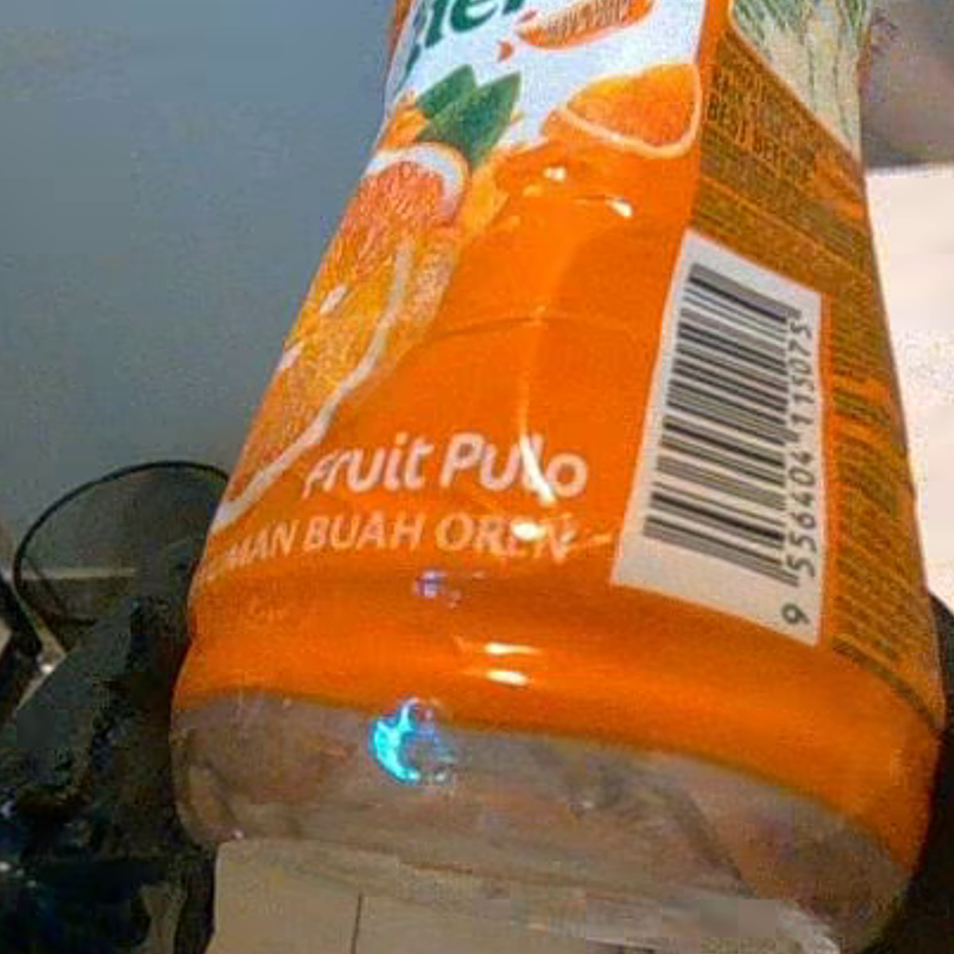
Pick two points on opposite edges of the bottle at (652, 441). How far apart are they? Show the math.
Actual size: about 5.0 cm
Opposite edges: (260, 414), (906, 459)
Apparent size = sqrt((906 - 260)^2 + (459 - 414)^2) = 648 px
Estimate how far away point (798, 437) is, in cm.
6.7
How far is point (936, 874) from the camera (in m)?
0.066
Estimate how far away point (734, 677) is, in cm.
5.8
